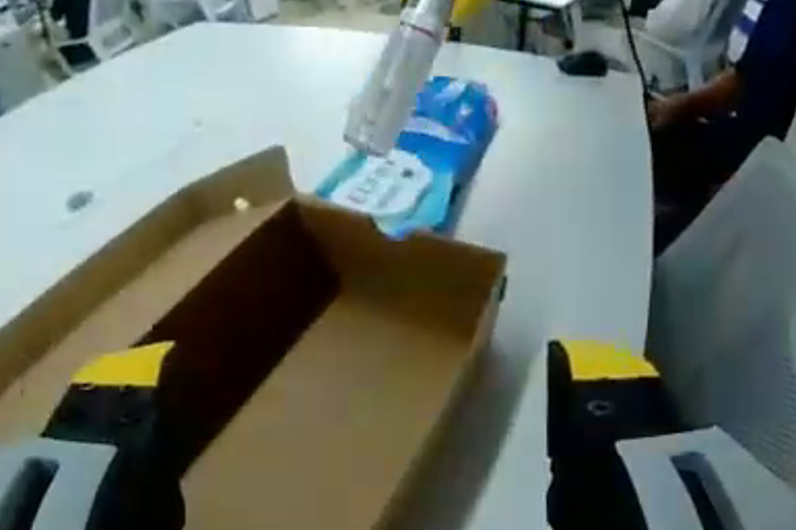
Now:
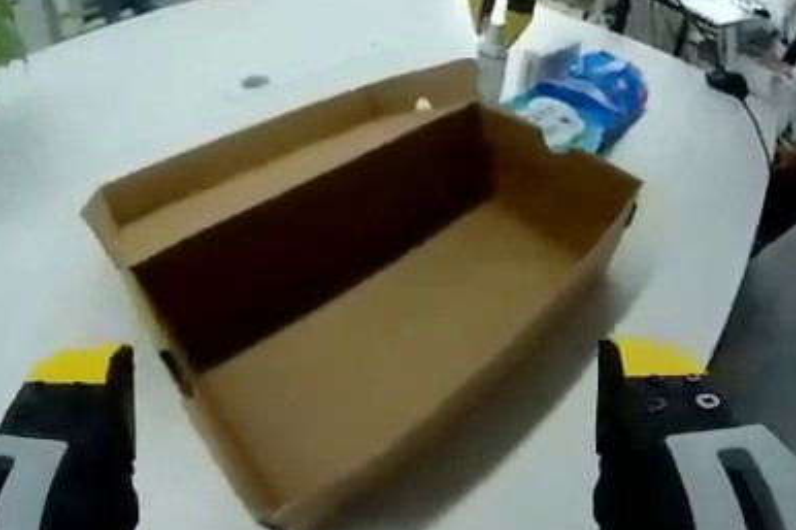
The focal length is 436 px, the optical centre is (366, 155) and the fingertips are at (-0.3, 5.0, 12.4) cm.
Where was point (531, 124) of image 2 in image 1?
[357, 212]
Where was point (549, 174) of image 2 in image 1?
[396, 262]
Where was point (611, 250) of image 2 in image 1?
[491, 326]
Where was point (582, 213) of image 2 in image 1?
[448, 297]
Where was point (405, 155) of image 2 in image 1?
[231, 275]
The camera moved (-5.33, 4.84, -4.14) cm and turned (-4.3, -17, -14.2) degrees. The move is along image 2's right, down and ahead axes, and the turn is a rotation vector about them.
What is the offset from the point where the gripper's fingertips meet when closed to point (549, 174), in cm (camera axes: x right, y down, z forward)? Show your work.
In image 1: (396, 262)
Lens distortion: small
With the camera's turn undone = (396, 262) rotated by (4.3, 17, 14.2) degrees = (505, 254)
Disparity in y = 254 - 174 = 80 px
Pixels from centre = 254 - 155 = 99 px
Depth = (focal length · move down - pixels from centre · move ahead) / disparity = (436 · 4.84 - 99 · (-4.14)) / 80 = (2110.24 - (-409.86)) / 80 = 2520.1 / 80 = 31.5 cm
Right of the camera ≈ 14.1 cm
Down from the camera ≈ 1.5 cm
Offset = (right, down, depth) - fingertips = (14.1, 1.5, 31.5) - (-0.3, 5.0, 12.4) = (14.4, -3.5, 19.1) cm
Would the fingertips close on that exact spot? no
